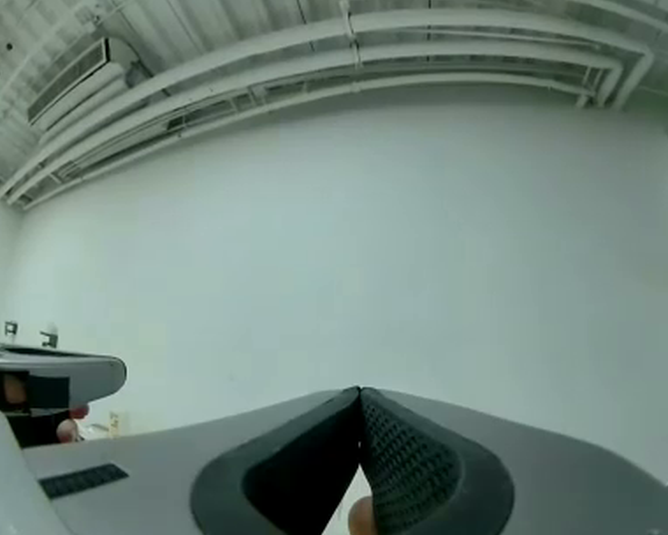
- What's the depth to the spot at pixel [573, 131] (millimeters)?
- 1014 mm.
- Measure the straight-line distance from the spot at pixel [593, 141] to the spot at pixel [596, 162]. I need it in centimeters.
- 16.3 cm.
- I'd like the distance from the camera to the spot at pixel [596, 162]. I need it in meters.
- 0.930 m.
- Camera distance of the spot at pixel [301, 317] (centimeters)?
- 107.7 cm.
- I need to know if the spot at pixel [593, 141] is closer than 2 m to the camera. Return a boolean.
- True
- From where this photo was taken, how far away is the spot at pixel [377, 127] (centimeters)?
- 130.8 cm.
